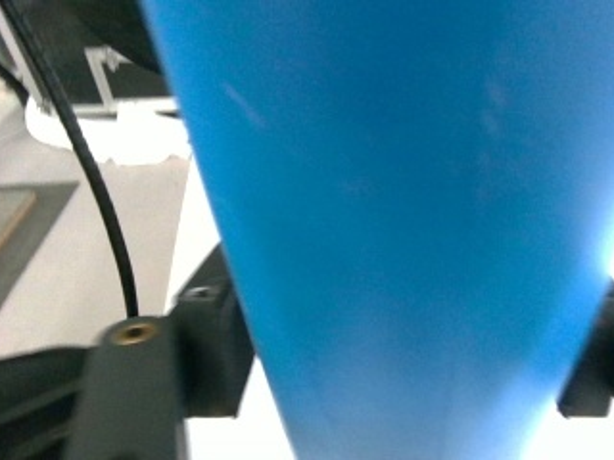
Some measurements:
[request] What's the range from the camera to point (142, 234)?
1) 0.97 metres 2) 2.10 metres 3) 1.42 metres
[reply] 3)
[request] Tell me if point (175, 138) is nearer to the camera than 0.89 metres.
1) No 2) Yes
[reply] 1)
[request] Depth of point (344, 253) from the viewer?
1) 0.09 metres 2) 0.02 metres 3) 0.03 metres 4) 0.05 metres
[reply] 4)
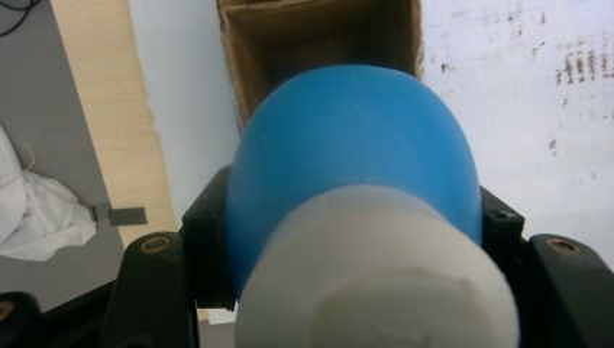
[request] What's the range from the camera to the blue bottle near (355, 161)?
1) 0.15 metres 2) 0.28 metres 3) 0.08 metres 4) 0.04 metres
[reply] 3)
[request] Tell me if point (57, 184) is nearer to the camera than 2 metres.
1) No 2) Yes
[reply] 2)
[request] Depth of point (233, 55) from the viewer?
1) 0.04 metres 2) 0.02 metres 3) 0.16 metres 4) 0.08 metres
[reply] 3)
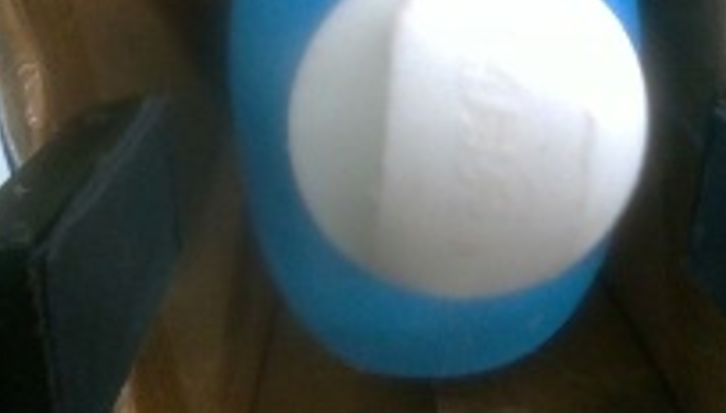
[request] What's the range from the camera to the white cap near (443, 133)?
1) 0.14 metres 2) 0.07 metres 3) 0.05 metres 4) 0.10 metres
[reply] 2)
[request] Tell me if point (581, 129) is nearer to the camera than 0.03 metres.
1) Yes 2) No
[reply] 2)
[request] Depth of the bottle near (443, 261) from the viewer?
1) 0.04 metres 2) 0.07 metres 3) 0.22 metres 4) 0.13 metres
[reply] 2)
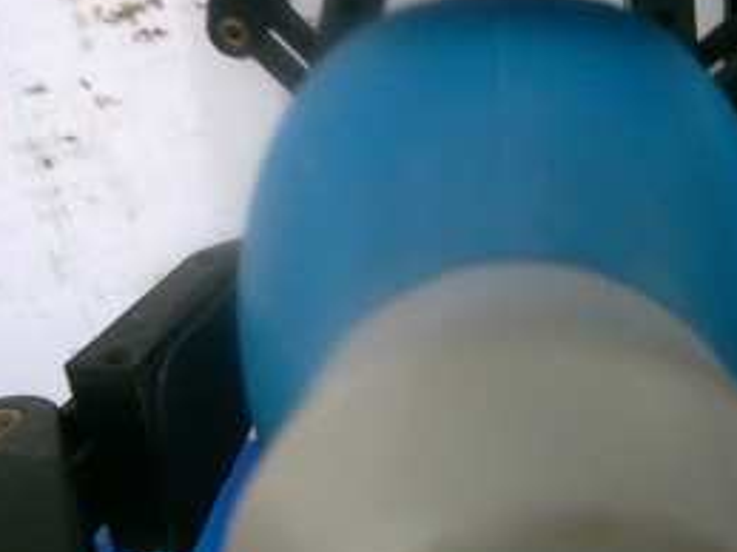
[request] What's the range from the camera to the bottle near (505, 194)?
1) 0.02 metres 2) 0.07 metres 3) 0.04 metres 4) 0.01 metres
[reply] 2)
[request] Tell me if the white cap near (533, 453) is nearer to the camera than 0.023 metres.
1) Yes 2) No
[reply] 2)
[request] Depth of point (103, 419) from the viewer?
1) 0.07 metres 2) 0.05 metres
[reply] 1)
